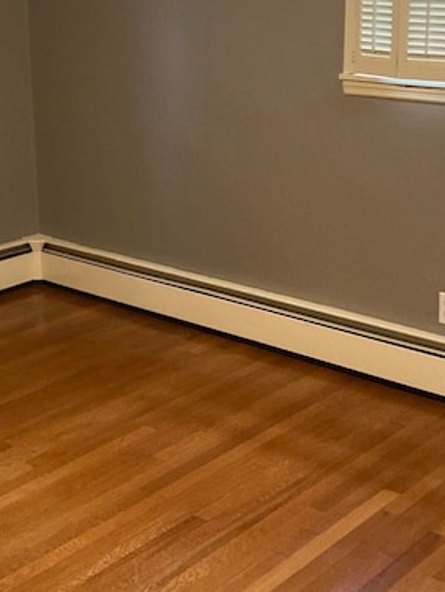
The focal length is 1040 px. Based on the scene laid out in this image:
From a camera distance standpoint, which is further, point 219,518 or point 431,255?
point 431,255

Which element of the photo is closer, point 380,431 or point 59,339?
point 380,431

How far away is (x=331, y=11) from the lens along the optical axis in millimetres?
3634

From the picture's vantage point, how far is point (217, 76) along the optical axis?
4039mm

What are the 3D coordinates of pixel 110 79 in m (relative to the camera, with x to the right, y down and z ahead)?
(-0.48, -0.93, 4.41)

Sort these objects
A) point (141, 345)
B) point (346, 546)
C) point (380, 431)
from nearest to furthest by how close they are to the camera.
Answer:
point (346, 546)
point (380, 431)
point (141, 345)

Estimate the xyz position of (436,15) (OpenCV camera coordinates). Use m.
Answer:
(0.70, -0.92, 3.37)

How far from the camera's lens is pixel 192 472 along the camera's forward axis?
3.24m

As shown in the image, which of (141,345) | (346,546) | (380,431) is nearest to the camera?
(346,546)

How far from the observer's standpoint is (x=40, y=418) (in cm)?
359

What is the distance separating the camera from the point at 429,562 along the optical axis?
2794 millimetres

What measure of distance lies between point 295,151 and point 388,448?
1177 millimetres

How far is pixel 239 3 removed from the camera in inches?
153

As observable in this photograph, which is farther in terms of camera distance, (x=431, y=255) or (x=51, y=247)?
(x=51, y=247)

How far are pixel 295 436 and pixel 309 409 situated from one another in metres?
0.21

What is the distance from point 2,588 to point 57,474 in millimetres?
582

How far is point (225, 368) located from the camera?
13.1 feet

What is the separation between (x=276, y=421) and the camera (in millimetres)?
3563

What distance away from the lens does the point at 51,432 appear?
3491mm

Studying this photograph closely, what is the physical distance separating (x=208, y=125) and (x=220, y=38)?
354 millimetres

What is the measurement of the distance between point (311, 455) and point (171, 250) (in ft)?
4.55

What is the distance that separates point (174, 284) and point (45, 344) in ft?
1.97

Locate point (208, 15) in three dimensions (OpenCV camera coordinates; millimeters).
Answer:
(-55, -1097, 3988)
